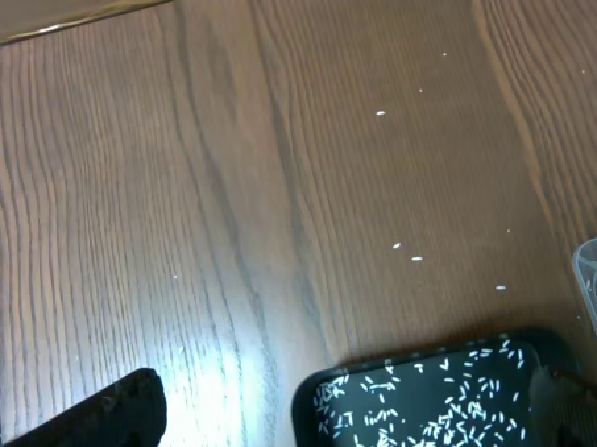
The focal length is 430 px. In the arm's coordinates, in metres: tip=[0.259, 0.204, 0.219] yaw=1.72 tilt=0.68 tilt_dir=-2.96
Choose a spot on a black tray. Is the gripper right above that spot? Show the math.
Black tray: pixel (413, 387)
Spot straight below the gripper: (351, 350)
Error right in the image: about 0.046 m
Error up in the image: about -0.026 m
Image right, in the arm's axes = (cos(yaw), sin(yaw)) = (cos(1.72), sin(1.72)) = (-0.149, 0.989)
Image up, in the arm's axes = (-sin(yaw), cos(yaw)) = (-0.989, -0.149)
Move = error right * image right + error up * image up = 0.046 * (-0.149, 0.989) + (-0.026) * (-0.989, -0.149) = (0.019, 0.049) m
Target = tip + move = (0.259, 0.204) + (0.019, 0.049) = (0.278, 0.253) m
Distance to move = sqrt(0.019^2 + 0.049^2) = 0.053 m
Lined up (within 0.02 m)? 0.053 >= 0.02, so no
